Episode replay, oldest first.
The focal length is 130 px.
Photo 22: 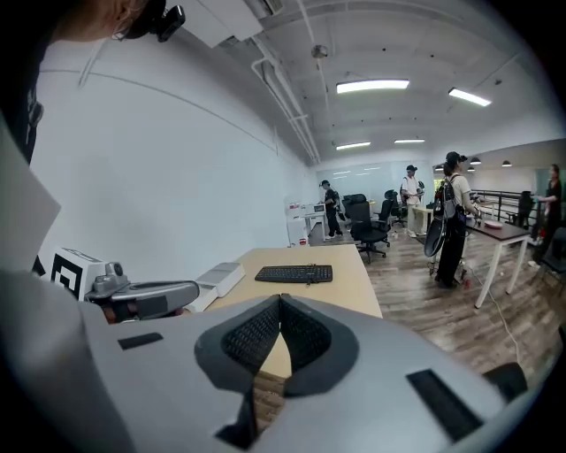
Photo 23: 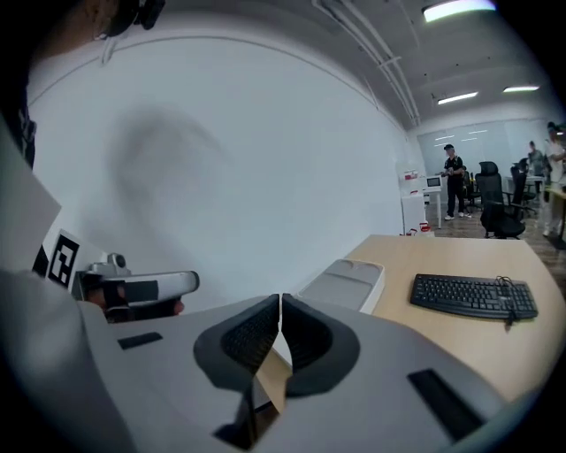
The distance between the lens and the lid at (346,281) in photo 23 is 0.4 m.
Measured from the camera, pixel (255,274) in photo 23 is 0.4 m away.
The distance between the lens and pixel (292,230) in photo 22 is 2.4 m.
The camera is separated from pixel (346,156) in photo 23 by 0.7 m.
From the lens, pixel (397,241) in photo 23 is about 0.6 m away.
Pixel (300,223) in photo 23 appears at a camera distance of 0.5 m.
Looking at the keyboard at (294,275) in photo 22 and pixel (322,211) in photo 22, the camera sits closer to the keyboard at (294,275) in photo 22.
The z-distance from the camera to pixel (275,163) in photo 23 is 0.5 m.
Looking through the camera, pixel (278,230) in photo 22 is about 2.0 m away.
